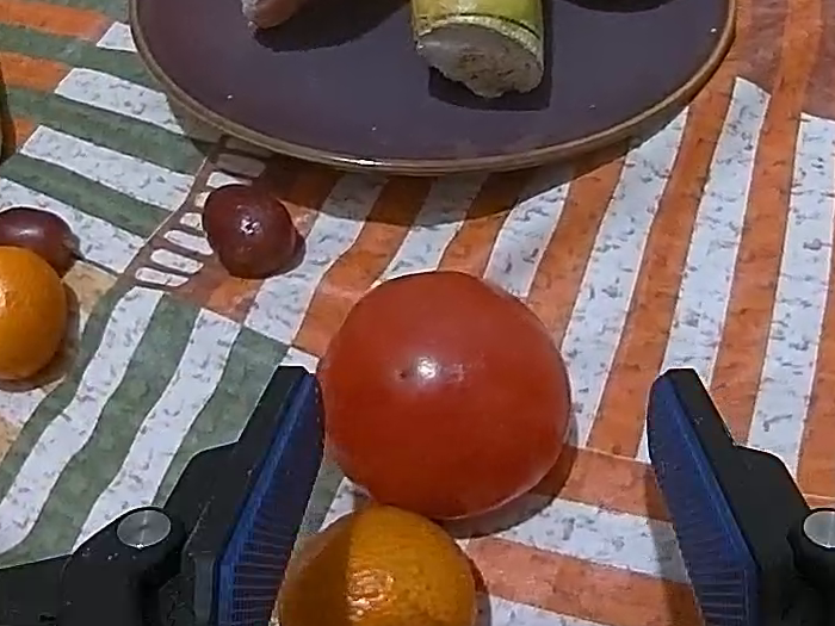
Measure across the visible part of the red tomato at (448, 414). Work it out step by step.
Actual size ≈ 4.7 cm
Opposite edges: (428, 272), (463, 516)
Size in the image = √((463 − 428)² + (516 − 272)²) = 246 px
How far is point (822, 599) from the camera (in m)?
0.07
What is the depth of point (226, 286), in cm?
17.2
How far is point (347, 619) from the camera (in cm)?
10.8
